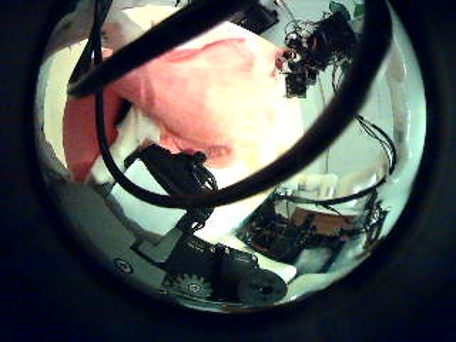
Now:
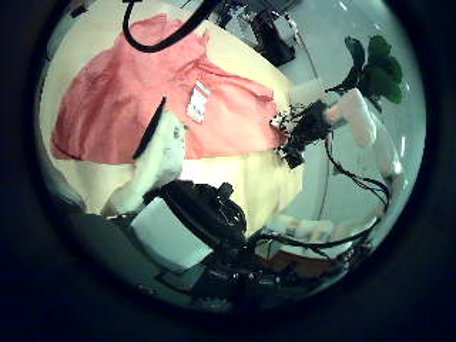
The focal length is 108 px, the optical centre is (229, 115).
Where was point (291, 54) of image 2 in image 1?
[274, 18]
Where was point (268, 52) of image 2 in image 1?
[248, 19]
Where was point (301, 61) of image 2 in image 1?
[286, 24]
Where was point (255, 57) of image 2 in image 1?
[239, 32]
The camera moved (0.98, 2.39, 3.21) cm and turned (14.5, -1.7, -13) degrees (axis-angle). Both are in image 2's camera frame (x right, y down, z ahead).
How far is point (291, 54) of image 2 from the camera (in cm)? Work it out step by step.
Match in image 1: (274, 18)
Lens distortion: too large to triangulate
Depth by eye ≈ 110.9 cm
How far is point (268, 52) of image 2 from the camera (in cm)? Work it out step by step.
Match in image 1: (248, 19)
Lens distortion: too large to triangulate
Depth by eye ≈ 112.0 cm
